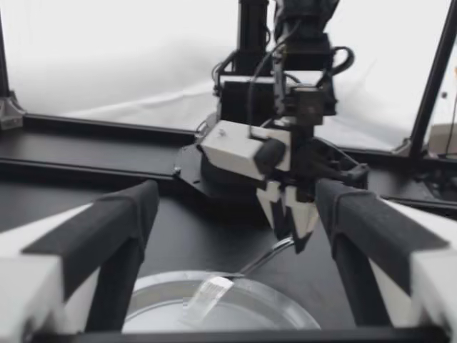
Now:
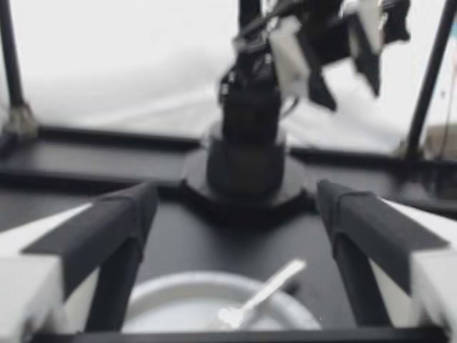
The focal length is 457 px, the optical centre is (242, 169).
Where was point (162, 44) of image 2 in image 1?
[157, 33]
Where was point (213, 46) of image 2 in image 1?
[210, 37]
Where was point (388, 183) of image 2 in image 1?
[391, 182]
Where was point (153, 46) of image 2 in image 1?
[147, 35]
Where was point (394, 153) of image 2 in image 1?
[397, 150]
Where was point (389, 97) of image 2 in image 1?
[392, 94]
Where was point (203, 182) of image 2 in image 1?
[197, 176]
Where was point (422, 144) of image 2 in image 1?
[426, 143]
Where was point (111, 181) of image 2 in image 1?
[100, 173]
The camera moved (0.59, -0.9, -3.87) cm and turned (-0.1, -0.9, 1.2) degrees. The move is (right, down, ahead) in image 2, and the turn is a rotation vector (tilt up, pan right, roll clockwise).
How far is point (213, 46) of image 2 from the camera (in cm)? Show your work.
Match in image 1: (210, 37)
Lens distortion: small
With the camera's turn undone = (210, 37) rotated by (0.1, 0.9, -1.2) degrees = (214, 37)
Disparity in y = 37 - 46 = -9 px, too small to triangulate
Depth ≈ 98.6 cm
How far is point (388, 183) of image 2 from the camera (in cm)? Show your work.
Match in image 1: (391, 182)
Lens distortion: small
With the camera's turn undone = (391, 182) rotated by (0.1, 0.9, -1.2) degrees = (399, 178)
Disparity in x = 399 - 388 = 11 px
Pixels from centre = 399 - 242 = 157 px
Depth = (focal length · move right - pixels from centre · move ahead) / disparity = (457 · 0.59 - 157 · (-3.87)) / 11 = (269.63 - (-607.59)) / 11 = 877.22 / 11 = 79.7 cm
